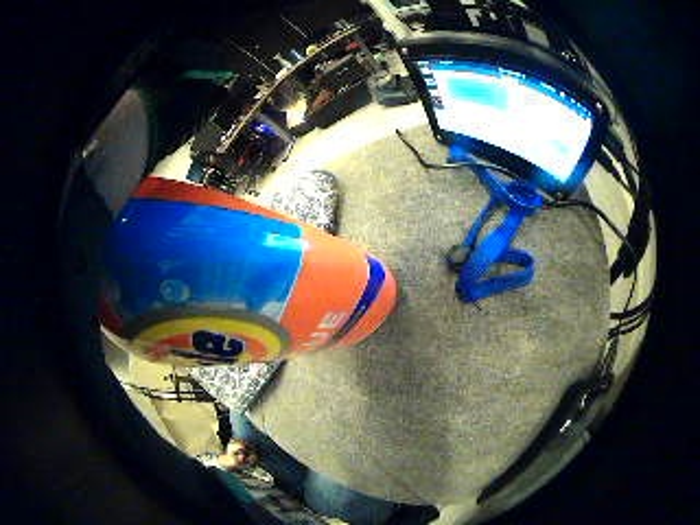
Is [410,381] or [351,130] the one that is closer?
[410,381]

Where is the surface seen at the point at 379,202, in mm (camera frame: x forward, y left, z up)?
(150, -23, 48)

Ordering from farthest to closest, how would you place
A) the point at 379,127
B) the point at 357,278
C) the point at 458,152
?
the point at 379,127 > the point at 458,152 > the point at 357,278

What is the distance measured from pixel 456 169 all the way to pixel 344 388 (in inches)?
8.37

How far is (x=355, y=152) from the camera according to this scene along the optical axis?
0.618 ft

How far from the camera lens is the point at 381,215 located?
0.145 m

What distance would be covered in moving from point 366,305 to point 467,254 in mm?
69

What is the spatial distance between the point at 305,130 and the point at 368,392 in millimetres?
2271

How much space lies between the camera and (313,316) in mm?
60

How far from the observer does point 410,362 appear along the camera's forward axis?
0.102m

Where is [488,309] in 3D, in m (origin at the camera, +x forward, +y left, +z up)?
(0.084, -0.086, -0.036)

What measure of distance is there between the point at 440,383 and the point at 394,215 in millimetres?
136

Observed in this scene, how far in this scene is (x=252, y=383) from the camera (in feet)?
0.465

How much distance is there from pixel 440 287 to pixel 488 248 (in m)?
0.046

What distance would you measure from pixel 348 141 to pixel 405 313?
1.421 metres

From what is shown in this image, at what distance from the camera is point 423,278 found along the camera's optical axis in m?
0.113

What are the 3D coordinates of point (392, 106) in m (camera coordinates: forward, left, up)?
(0.981, -0.289, 1.139)

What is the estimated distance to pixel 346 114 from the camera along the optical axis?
1274 millimetres

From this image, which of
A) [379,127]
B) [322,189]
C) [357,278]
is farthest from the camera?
[379,127]

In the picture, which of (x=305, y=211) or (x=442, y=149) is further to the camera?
(x=305, y=211)

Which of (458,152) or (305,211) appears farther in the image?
(305,211)

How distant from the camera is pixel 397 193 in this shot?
14.2cm

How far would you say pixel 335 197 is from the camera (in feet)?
0.551
